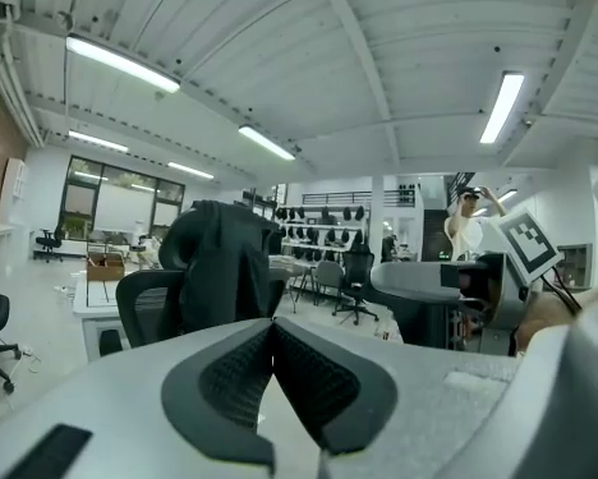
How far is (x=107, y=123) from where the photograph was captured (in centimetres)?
212.1

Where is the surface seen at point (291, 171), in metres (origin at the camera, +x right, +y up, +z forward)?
(-0.154, 1.686, 4.618)

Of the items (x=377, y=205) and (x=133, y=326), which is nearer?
(x=133, y=326)

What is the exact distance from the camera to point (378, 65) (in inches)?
58.41

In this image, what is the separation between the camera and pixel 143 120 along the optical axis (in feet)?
7.819

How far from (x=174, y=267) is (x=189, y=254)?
0.047 metres

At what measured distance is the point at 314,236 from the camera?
3.965m

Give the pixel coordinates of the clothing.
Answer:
(212, 266)

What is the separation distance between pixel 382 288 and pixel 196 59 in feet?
8.490

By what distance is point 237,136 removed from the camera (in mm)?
3174

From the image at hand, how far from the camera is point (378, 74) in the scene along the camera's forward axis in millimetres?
1609

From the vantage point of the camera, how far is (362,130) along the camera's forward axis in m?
2.587

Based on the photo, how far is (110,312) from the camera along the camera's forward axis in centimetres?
46.5

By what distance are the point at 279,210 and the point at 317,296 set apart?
2.069 metres

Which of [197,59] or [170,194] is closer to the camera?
[197,59]

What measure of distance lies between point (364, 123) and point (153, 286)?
10.506ft

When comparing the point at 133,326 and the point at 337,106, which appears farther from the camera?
the point at 337,106

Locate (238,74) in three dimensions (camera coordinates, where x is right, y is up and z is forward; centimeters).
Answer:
(-65.2, 190.1, 168.9)
